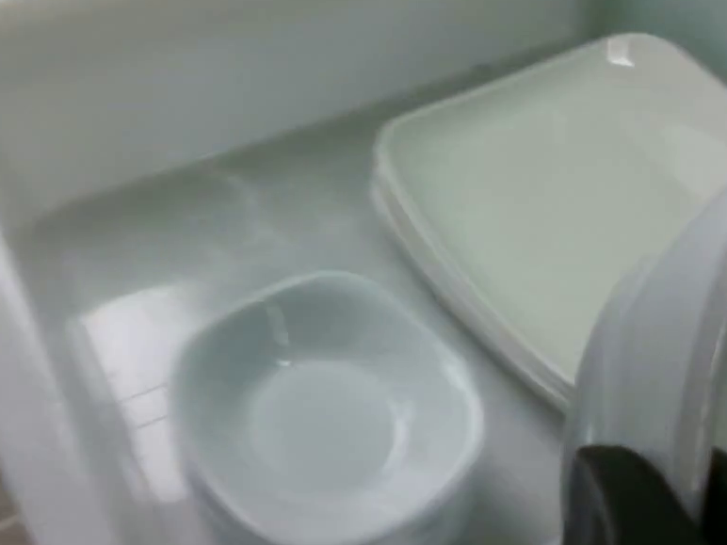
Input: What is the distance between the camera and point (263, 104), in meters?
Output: 0.581 m
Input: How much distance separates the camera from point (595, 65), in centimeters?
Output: 57.3 cm
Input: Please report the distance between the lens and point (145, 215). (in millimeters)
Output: 553 mm
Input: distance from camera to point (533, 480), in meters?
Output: 0.440 m
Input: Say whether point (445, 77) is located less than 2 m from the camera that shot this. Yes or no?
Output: Yes
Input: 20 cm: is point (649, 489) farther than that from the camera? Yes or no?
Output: No
